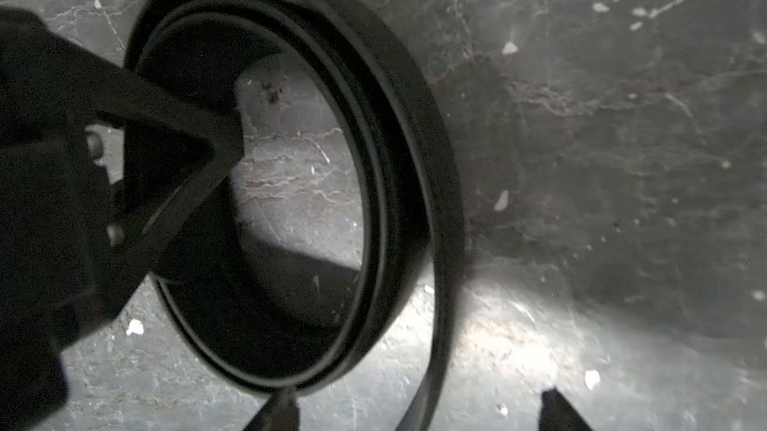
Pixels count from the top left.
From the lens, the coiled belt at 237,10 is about 11 centimeters away.
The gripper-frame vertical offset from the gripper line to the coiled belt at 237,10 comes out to 8 centimeters up.
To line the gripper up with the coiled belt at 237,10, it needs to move 5 centimeters left.
